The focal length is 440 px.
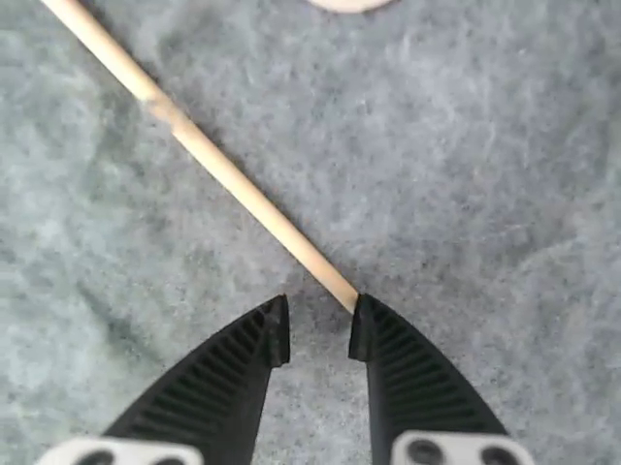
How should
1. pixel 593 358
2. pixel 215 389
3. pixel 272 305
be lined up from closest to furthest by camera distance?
pixel 215 389
pixel 272 305
pixel 593 358

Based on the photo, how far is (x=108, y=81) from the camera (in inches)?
5.20

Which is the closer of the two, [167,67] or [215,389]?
[215,389]

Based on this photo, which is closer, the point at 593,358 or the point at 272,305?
the point at 272,305

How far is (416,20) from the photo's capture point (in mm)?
129

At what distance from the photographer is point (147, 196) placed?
0.14 metres

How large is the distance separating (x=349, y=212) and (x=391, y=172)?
1.9 cm

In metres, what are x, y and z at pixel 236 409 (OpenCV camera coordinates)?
(-0.015, 0.037, 0.091)

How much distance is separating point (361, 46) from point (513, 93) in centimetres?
4.9

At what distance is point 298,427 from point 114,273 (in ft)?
0.31

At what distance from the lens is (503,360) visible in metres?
0.16

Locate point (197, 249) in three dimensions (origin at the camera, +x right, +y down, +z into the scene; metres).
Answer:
(-0.038, 0.007, 0.152)

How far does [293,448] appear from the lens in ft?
0.59

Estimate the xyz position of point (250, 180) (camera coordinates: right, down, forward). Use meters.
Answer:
(-0.019, -0.016, 0.145)

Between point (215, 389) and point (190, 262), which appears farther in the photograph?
point (190, 262)

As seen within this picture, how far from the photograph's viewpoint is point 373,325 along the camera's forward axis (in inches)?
4.55

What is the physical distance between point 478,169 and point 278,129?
6.5 cm

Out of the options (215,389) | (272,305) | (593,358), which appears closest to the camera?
(215,389)

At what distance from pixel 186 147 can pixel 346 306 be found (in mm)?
77

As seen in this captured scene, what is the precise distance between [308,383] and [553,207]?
108 mm

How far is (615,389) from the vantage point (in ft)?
0.55

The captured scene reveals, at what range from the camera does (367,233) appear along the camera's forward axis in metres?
0.15

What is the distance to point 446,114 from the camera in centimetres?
13.7
